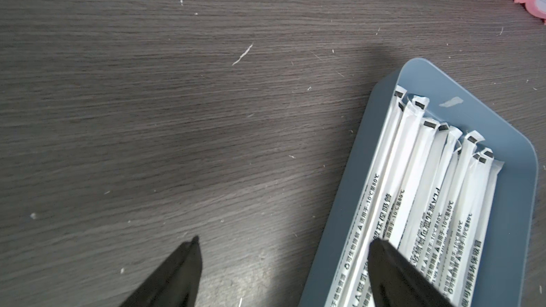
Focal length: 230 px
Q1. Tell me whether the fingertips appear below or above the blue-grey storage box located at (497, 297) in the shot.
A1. Above

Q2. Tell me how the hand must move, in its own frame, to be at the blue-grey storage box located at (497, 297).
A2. 19.8 cm to the right; 13.7 cm down; 5.9 cm forward

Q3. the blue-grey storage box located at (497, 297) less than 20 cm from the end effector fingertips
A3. No

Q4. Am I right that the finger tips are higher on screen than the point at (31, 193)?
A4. No

